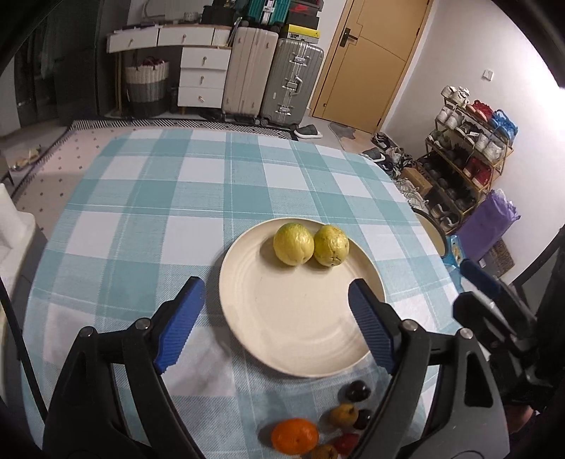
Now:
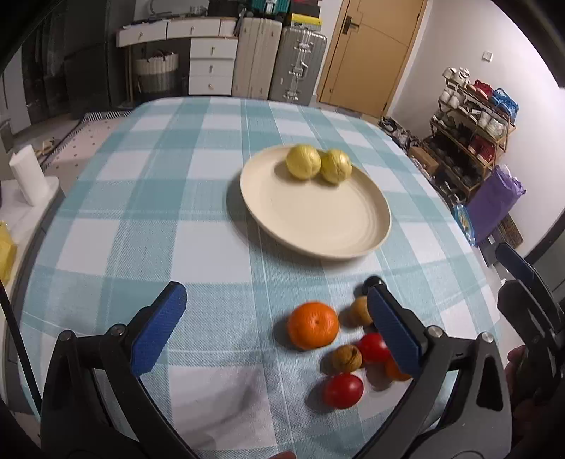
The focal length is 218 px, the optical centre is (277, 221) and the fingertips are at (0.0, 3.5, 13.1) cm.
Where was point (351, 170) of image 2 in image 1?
[348, 252]
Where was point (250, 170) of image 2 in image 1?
[232, 257]
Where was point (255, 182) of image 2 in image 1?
[237, 272]
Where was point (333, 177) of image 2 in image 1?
[327, 263]
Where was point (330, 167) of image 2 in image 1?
[324, 252]
